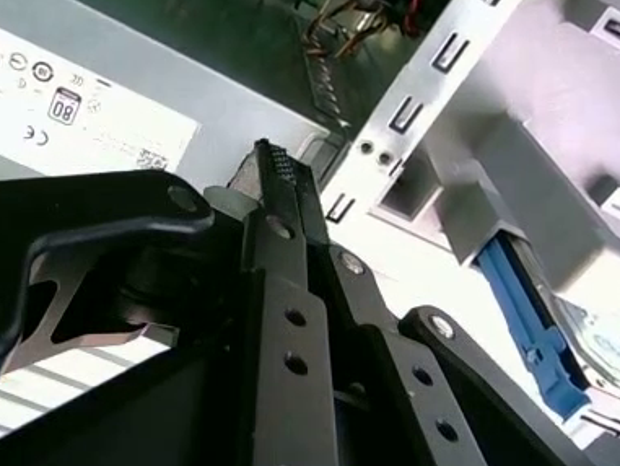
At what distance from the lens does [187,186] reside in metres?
0.117

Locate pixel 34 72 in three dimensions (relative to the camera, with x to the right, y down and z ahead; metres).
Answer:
(-0.088, -0.052, 0.197)

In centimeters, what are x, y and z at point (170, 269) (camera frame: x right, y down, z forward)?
(-2.4, 0.6, 10.8)

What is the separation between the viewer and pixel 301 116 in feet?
0.698

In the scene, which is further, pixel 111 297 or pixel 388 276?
pixel 388 276

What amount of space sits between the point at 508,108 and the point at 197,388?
338 mm

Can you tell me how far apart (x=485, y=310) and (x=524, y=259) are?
11.2 centimetres

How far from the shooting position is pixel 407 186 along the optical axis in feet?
1.248

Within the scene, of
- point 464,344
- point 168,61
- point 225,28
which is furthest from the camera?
point 225,28

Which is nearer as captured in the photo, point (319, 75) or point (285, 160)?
point (285, 160)

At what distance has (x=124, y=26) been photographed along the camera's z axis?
19.2cm

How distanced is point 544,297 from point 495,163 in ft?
0.263

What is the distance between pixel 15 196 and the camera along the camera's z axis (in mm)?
90

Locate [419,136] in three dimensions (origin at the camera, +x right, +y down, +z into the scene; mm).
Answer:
(33, -30, 204)

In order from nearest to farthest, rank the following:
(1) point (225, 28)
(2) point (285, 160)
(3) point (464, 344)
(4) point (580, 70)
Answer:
(3) point (464, 344) → (2) point (285, 160) → (1) point (225, 28) → (4) point (580, 70)

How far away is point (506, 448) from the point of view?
101 millimetres

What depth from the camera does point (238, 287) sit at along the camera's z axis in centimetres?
10.4

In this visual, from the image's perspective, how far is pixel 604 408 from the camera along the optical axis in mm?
298

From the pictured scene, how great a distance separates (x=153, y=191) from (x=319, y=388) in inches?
1.89

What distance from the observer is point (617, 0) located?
0.352 m

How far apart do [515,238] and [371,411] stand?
1.012ft

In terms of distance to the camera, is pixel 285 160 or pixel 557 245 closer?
pixel 285 160

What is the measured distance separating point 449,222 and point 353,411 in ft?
1.093
